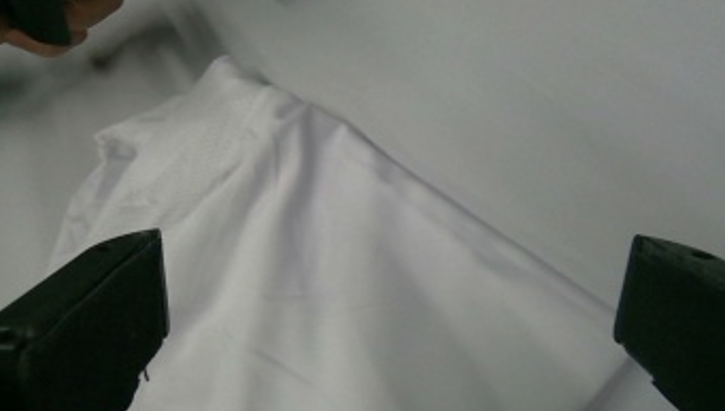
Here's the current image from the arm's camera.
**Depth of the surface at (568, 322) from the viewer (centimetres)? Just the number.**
14.3

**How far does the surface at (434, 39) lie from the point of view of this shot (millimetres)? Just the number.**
216

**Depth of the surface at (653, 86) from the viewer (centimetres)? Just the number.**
17.3

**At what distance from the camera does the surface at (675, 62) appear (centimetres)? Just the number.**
17.5

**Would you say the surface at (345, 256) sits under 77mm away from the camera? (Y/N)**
N

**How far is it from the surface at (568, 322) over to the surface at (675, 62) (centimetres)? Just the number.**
10.7

